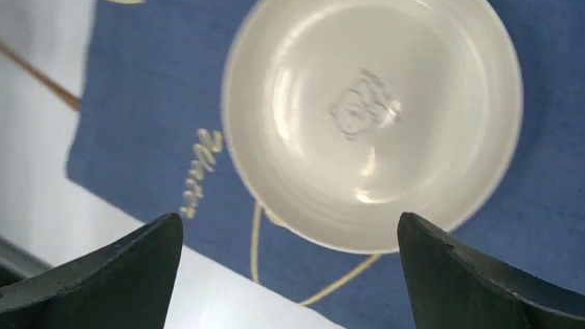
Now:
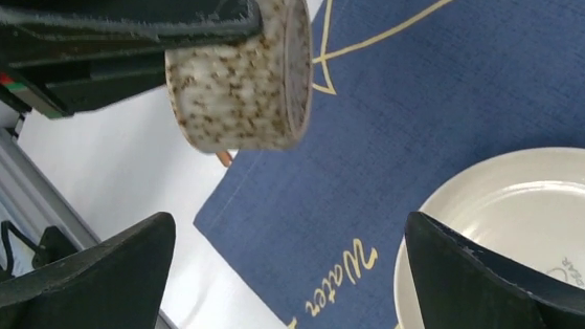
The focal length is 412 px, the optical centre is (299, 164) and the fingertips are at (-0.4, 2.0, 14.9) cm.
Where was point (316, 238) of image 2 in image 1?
[170, 144]
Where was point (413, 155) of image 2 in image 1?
[220, 29]
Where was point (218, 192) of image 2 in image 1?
[78, 138]
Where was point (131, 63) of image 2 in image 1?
out of view
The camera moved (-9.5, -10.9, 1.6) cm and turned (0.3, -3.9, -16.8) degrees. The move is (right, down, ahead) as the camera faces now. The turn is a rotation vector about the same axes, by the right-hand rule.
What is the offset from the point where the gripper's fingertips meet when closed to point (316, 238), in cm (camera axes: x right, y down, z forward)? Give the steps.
Same point in image 1: (170, 144)
Lens distortion: small
With the camera's turn undone = (170, 144) rotated by (-0.3, 3.9, 16.8) degrees = (211, 115)
Parallax in y = 115 - 238 = -123 px
Pixels from centre = 115 - 164 = -49 px
Depth = (focal length * move down - pixels from centre * move ahead) / parallax = (412 * (-10.9) - (-49) * 1.6) / (-123) = (-4490.8 - (-78.4)) / (-123) = -4412.4 / (-123) = 35.9 cm
Right of the camera = (x - centre x) * depth / focal length = (316 - 299) * 35.9 / 412 = 1.5 cm
Down from the camera = (y - centre y) * depth / focal length = (238 - 164) * 35.9 / 412 = 6.4 cm
From the fingertips = (right, down, depth) - fingertips = (1.5, 6.4, 35.9) - (-0.4, 2.0, 14.9) = (1.9, 4.4, 21.0) cm
Between the fingers? no
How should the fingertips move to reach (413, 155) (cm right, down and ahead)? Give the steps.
Same point in image 1: (220, 29)
Lens distortion: small
With the camera's turn undone = (220, 29) rotated by (-0.3, 3.9, 16.8) degrees = (290, 19)
Parallax in y = 19 - 155 = -136 px
Pixels from centre = 19 - 164 = -145 px
Depth = (focal length * move down - pixels from centre * move ahead) / parallax = (412 * (-10.9) - (-145) * 1.6) / (-136) = (-4490.8 - (-232)) / (-136) = -4258.8 / (-136) = 31.3 cm
Right of the camera = (x - centre x) * depth / focal length = (413 - 299) * 31.3 / 412 = 8.7 cm
Down from the camera = (y - centre y) * depth / focal length = (155 - 164) * 31.3 / 412 = -0.7 cm
From the fingertips = (right, down, depth) - fingertips = (8.7, -0.7, 31.3) - (-0.4, 2.0, 14.9) = (9.1, -2.7, 16.4) cm
Between the fingers? no
